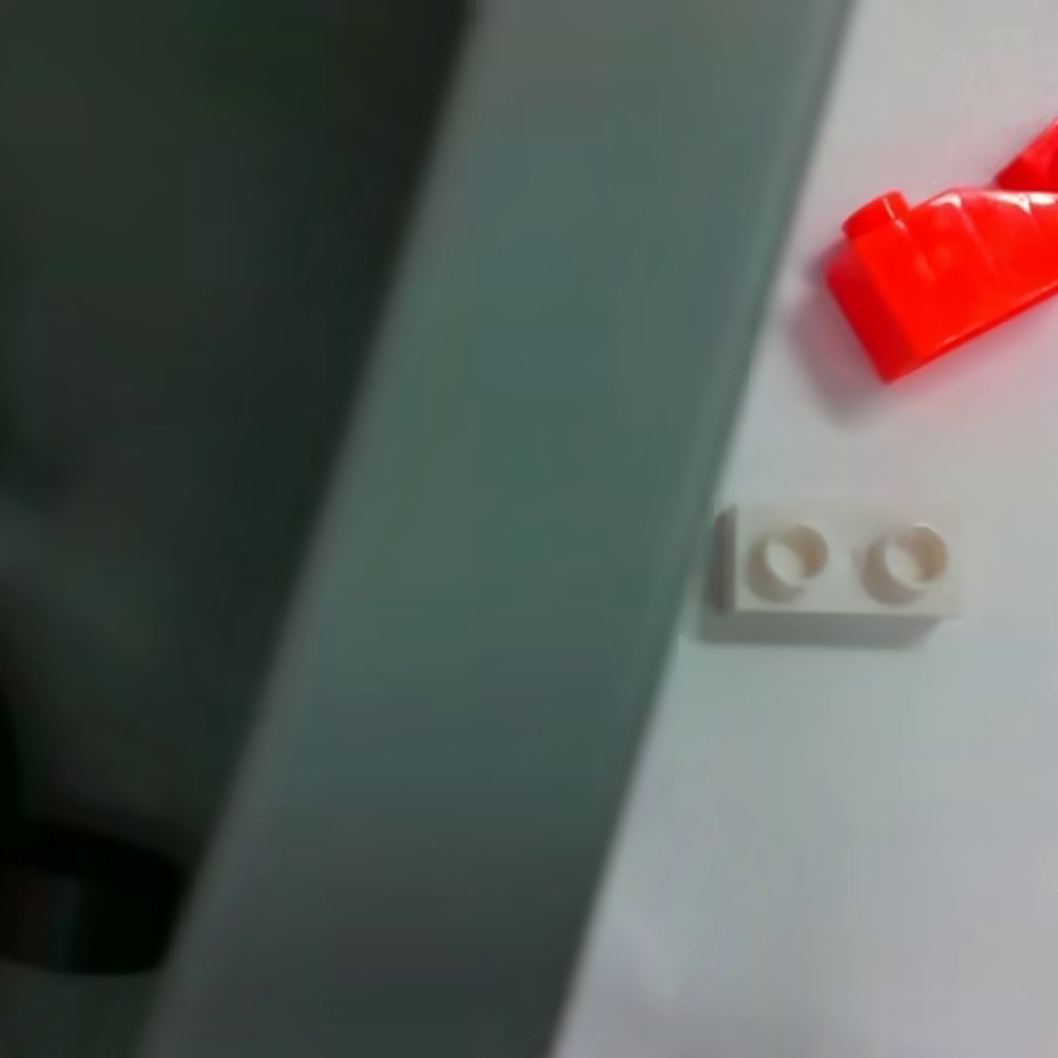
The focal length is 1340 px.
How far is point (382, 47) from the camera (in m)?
0.20
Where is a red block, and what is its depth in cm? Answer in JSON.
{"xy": [931, 274], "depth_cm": 18.7}
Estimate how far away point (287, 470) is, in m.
0.20
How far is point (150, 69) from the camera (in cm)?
20.3
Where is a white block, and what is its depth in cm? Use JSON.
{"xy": [792, 560], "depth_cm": 18.6}
